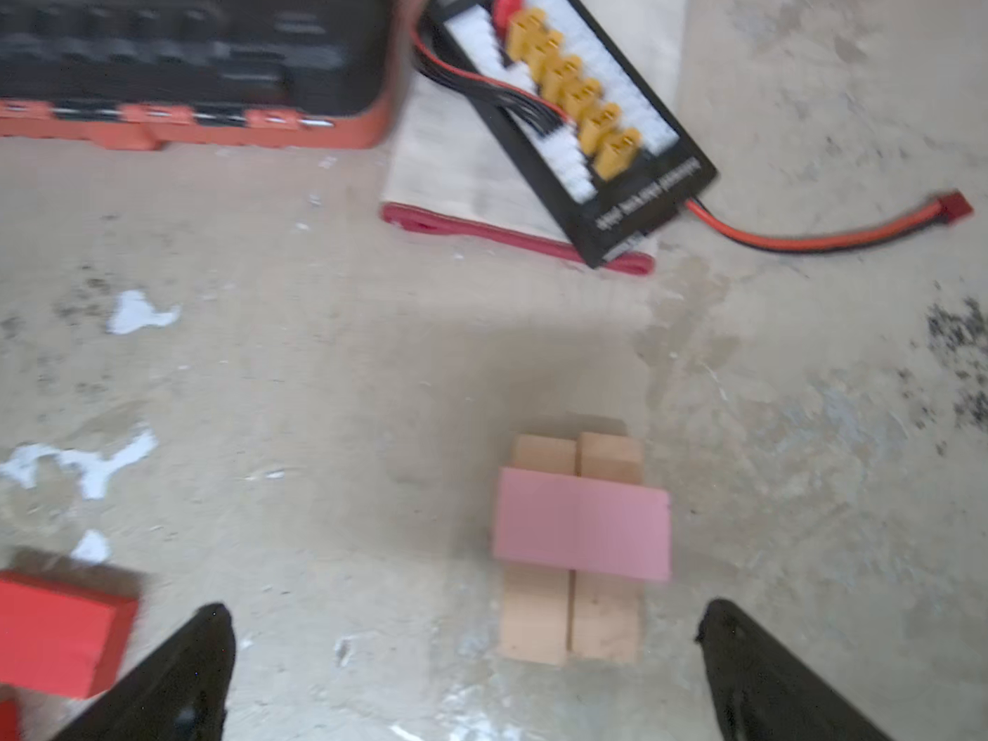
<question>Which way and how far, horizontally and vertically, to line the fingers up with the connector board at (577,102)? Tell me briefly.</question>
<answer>Approximately 2.1 inches to the right and 3.5 inches up.</answer>
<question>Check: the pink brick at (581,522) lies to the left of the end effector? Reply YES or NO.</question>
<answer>NO</answer>
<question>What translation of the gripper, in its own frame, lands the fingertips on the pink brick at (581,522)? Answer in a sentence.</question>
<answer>It's 1.7 inches to the right, 1.4 inches down and 2.5 inches forward.</answer>
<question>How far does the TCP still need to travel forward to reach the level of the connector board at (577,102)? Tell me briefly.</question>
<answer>Around 6.7 inches to go.</answer>
